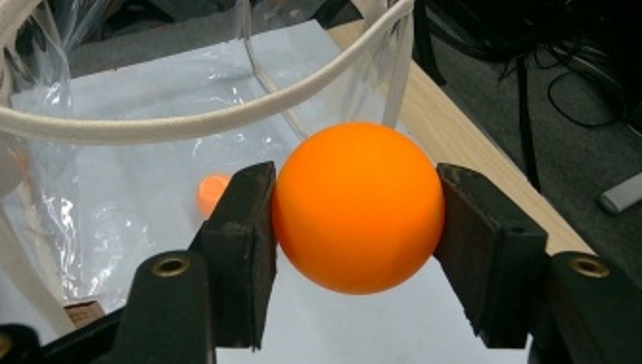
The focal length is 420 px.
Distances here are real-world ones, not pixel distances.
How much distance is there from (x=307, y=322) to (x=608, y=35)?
183.2cm

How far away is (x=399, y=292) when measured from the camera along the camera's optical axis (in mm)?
342

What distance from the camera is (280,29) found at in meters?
0.502

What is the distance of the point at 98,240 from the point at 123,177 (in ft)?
0.201

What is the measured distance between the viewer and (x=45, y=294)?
0.729 ft

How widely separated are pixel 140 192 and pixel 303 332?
0.182 meters

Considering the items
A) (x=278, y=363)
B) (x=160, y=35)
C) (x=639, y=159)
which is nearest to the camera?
(x=278, y=363)

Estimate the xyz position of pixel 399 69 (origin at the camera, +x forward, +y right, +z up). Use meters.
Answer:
(0.249, 0.047, 0.067)

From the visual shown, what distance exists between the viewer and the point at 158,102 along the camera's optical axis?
415mm

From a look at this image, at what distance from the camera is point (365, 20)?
0.293 meters

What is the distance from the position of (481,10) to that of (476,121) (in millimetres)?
467

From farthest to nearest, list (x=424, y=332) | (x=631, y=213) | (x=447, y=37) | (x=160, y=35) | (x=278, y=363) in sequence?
(x=447, y=37)
(x=631, y=213)
(x=160, y=35)
(x=424, y=332)
(x=278, y=363)

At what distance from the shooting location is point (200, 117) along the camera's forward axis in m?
0.145

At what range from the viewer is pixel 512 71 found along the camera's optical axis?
1.528 metres

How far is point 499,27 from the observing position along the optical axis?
59.48 inches

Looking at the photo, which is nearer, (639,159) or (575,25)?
(639,159)

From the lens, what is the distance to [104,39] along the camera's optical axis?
0.358 metres

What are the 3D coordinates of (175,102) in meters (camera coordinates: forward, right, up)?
(0.419, -0.147, 0.081)

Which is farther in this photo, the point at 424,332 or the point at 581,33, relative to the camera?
the point at 581,33

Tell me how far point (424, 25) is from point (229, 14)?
1252 mm

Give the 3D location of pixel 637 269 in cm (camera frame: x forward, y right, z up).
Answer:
(114.7, 87.3, -24.1)

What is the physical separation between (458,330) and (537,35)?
1518mm
